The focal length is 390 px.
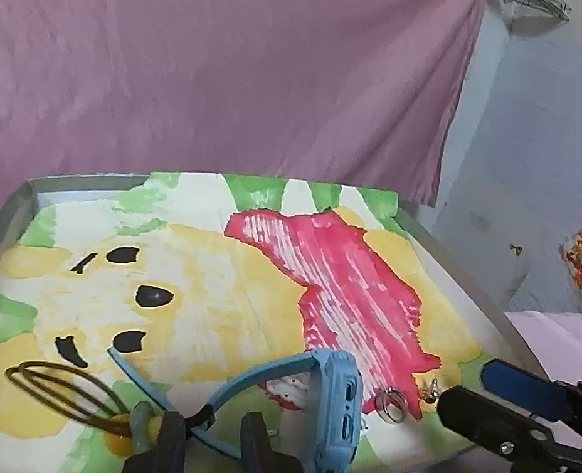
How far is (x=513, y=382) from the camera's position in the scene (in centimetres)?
17.2

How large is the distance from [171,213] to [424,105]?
0.990 m

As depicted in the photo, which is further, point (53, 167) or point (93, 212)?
point (53, 167)

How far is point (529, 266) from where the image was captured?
3.598ft

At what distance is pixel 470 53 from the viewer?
3.362 ft

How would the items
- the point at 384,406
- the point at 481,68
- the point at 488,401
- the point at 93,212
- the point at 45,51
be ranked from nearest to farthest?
the point at 488,401
the point at 384,406
the point at 93,212
the point at 45,51
the point at 481,68

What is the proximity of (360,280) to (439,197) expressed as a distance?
1.253 metres

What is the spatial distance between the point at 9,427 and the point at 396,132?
1.119 m

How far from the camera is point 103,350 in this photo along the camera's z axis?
0.172m

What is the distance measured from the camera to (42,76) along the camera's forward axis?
62.7 cm

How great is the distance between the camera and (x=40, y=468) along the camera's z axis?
107 millimetres

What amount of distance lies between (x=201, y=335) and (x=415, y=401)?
133 millimetres

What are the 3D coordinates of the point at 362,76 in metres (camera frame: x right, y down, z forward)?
(0.200, -0.427, 0.950)

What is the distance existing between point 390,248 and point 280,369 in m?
0.227

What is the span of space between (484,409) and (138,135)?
2.744 feet

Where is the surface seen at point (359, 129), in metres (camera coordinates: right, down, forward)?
(0.189, -0.291, 1.005)

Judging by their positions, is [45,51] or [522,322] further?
[45,51]

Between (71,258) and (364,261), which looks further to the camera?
(364,261)

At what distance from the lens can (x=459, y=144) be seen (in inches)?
51.78

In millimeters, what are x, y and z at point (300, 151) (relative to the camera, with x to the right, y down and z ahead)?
(29, -221, 989)

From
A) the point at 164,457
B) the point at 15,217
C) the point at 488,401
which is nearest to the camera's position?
the point at 164,457

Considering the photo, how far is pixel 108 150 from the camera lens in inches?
30.37

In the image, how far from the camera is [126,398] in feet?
0.499
